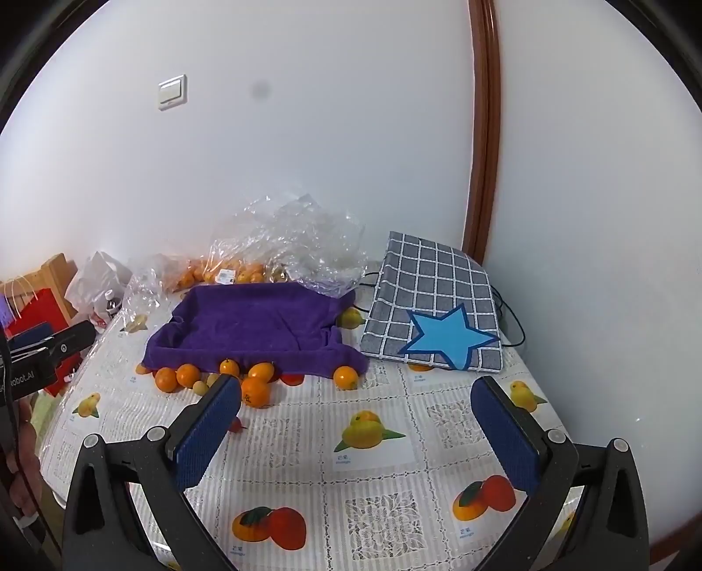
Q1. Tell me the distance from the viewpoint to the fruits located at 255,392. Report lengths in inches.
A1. Its depth is about 12.8 inches.

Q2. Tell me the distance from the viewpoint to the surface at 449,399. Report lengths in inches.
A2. Its depth is about 14.0 inches.

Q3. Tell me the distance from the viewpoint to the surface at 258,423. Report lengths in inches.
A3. Its depth is about 12.6 inches.

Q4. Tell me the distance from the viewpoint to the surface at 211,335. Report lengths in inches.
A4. Its depth is about 17.9 inches.

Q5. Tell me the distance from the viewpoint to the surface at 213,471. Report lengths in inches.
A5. Its depth is about 9.7 inches.

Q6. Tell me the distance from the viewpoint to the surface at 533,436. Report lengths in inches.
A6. Its depth is about 2.5 inches.

